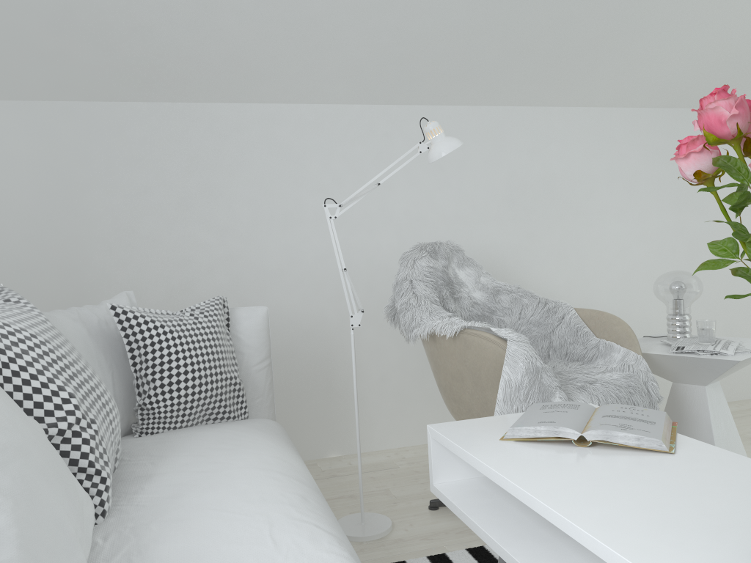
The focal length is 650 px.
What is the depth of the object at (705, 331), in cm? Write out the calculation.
Opposite edges: (706, 319), (706, 343)
True size: about 8.7 cm
Apparent size = 343 - 319 = 24 px
Depth = focal length * true size / apparent size = 650 * 8.7 / 24 = 235.6 cm
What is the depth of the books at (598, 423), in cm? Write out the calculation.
Opposite edges: (518, 419), (675, 430)
True size: about 34.3 cm
Apparent size = sqrt((675 - 518)^2 + (430 - 419)^2) = 157 px
Depth = focal length * true size / apparent size = 650 * 34.3 / 157 = 142.0 cm
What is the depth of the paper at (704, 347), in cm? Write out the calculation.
Opposite edges: (671, 348), (747, 350)
True size: about 28.0 cm
Apparent size = sqrt((747 - 671)^2 + (350 - 348)^2) = 76 px
Depth = focal length * true size / apparent size = 650 * 28.0 / 76 = 239.5 cm
